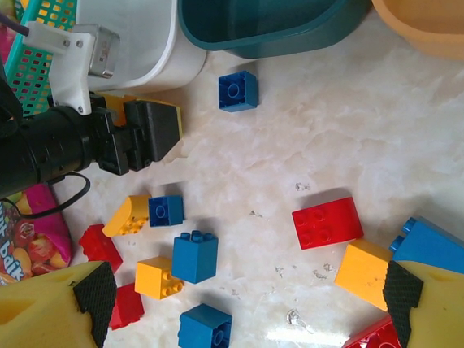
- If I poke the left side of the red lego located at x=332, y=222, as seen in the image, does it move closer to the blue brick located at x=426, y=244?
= yes
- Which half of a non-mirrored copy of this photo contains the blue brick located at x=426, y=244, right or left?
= right
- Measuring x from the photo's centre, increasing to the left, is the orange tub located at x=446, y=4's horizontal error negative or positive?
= negative
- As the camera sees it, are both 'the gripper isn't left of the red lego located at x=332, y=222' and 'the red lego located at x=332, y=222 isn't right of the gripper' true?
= no
